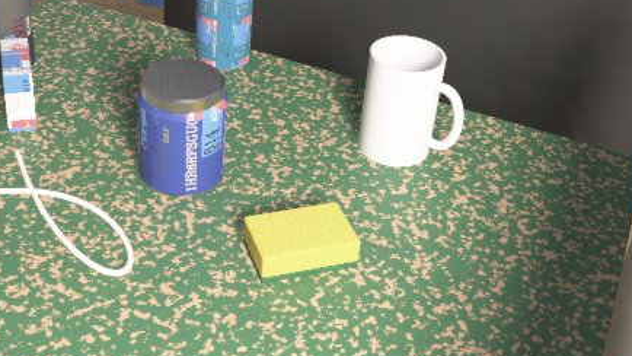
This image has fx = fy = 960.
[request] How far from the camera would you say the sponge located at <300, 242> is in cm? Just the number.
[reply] 85.4
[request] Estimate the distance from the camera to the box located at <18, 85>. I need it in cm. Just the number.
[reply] 96.8
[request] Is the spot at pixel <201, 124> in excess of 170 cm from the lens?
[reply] no
